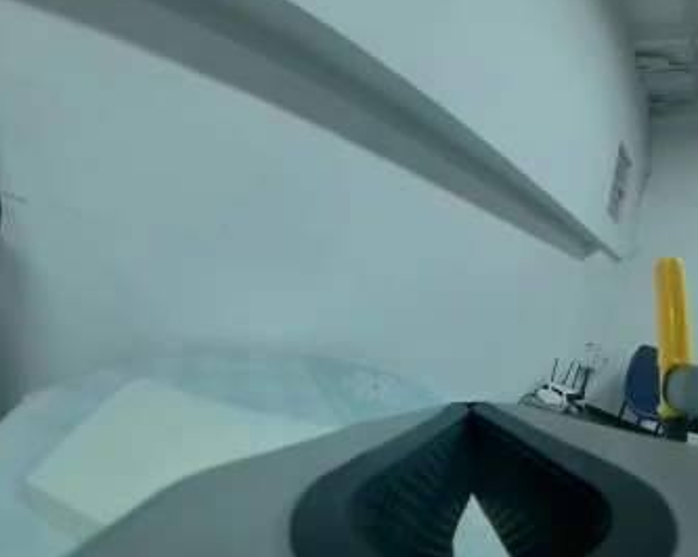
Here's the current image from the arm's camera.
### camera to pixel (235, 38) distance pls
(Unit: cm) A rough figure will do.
Roughly 63 centimetres.

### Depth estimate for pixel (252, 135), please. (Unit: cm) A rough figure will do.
I'd say 71 centimetres.

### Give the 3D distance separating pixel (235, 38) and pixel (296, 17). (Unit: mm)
Around 162 millimetres, point to point.

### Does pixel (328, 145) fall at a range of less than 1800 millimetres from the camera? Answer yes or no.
yes

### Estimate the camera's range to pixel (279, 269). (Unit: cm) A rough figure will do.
It's 83 centimetres away.

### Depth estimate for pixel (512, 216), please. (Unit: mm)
Close to 1238 millimetres.

